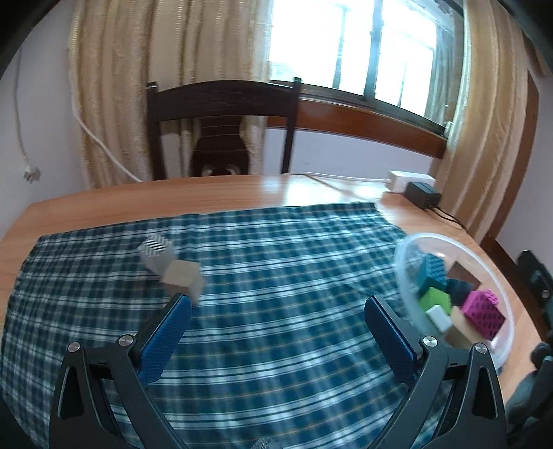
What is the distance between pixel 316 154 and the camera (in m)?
0.762

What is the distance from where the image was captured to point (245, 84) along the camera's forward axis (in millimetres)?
424

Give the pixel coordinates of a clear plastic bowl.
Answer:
(404, 252)

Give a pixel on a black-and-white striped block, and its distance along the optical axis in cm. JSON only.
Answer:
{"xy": [155, 250], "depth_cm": 19.8}

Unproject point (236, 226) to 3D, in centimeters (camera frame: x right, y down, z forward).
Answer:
(-5.6, -1.1, 28.9)

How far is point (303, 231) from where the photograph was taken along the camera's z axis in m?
0.294

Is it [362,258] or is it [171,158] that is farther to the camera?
[171,158]

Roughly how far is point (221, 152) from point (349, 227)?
39.6 cm

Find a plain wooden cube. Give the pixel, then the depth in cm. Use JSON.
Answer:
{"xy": [183, 276], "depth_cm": 17.8}

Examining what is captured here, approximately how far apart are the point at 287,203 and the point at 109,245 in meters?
0.292

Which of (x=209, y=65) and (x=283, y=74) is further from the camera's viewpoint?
(x=283, y=74)

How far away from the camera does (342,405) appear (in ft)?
0.399

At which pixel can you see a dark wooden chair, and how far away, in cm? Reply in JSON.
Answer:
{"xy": [221, 127], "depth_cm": 48.6}

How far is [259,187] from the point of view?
1.301 feet

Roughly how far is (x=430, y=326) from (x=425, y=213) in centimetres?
35.1

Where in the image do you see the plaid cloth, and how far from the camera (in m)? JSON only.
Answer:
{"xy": [277, 248], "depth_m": 0.262}

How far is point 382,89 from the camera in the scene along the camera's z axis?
70.1 cm

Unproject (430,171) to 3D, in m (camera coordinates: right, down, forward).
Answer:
(0.785, -0.320, 0.847)

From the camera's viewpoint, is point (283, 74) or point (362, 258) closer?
point (362, 258)

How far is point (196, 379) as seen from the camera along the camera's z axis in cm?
13.1

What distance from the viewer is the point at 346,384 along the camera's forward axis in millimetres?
136

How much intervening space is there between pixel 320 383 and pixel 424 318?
10.8cm
